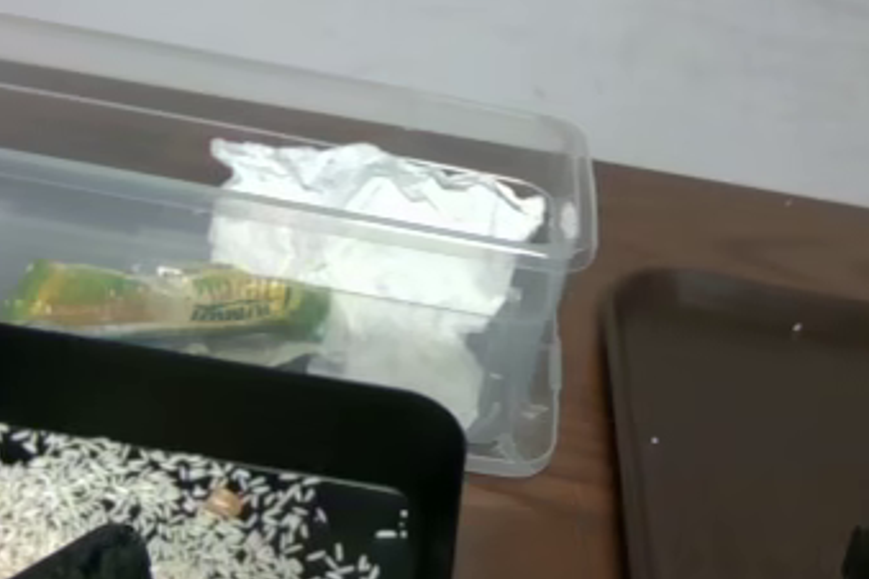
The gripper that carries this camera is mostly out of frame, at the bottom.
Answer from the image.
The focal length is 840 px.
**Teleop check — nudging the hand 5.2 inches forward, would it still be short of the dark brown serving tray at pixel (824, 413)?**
yep

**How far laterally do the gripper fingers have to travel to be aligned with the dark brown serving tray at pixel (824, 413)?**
15.8 centimeters to the right

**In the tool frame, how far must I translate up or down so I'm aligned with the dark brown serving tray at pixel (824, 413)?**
16.7 centimeters down

